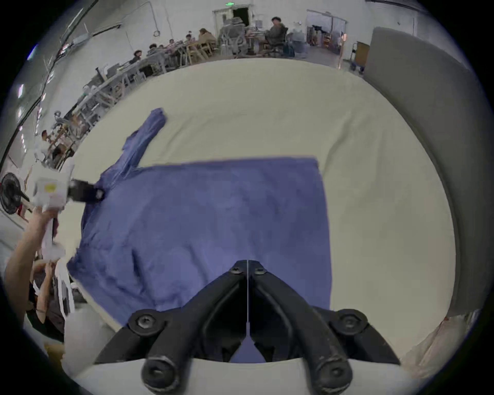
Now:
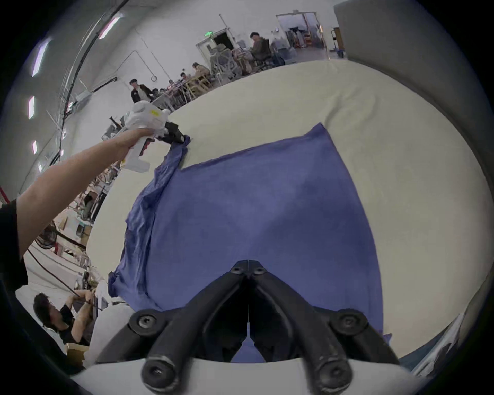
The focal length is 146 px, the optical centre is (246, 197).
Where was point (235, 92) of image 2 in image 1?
[235, 73]
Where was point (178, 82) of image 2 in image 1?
[180, 42]
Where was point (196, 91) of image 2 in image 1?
[194, 57]
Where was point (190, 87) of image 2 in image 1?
[189, 51]
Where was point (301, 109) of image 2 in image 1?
[305, 125]
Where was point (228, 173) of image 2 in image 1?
[206, 185]
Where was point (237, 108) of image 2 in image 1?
[233, 95]
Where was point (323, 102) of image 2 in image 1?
[330, 124]
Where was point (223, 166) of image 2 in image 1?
[202, 173]
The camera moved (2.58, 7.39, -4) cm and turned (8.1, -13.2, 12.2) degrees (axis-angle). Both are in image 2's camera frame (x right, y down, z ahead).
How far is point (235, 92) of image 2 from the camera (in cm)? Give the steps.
In image 1: (235, 73)
Lens distortion: too large to triangulate
Estimated depth: about 68.4 cm
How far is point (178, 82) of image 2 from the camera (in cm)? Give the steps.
In image 1: (180, 42)
Lens distortion: too large to triangulate
Estimated depth: about 363.2 cm
